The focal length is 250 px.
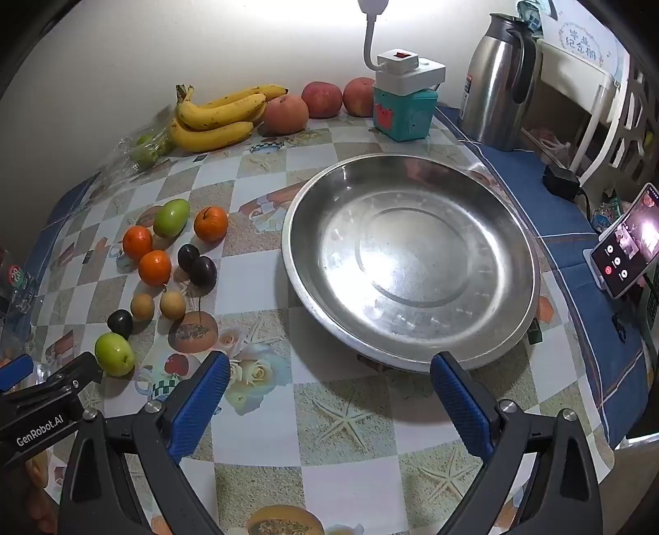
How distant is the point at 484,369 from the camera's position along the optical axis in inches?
6.52

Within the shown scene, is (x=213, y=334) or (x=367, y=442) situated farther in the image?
(x=213, y=334)

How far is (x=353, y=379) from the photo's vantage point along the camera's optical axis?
0.563 feet

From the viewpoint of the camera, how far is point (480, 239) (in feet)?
0.748

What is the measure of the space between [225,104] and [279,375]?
436 millimetres

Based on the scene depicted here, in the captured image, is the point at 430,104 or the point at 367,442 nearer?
the point at 367,442

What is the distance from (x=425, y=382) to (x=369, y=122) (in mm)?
408

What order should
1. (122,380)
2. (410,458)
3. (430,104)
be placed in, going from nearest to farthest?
1. (410,458)
2. (122,380)
3. (430,104)

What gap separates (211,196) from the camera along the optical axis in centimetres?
28.1

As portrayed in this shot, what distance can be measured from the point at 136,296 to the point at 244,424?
0.507 ft

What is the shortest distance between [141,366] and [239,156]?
11.97 inches

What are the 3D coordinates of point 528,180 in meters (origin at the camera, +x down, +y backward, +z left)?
(-0.169, -0.292, -0.328)

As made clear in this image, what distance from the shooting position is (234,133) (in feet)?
1.093

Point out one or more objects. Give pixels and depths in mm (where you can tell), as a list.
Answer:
- power strip [410,77]: 228 mm
- green fruit [114,354]
- steel kettle [501,78]
- phone [626,243]
- steel basin [412,264]: 219 mm

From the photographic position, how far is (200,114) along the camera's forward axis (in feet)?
1.012

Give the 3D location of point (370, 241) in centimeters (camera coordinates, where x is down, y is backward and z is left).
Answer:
(-3.9, -23.3, -4.0)

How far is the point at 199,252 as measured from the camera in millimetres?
240

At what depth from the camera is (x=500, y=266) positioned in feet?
0.680
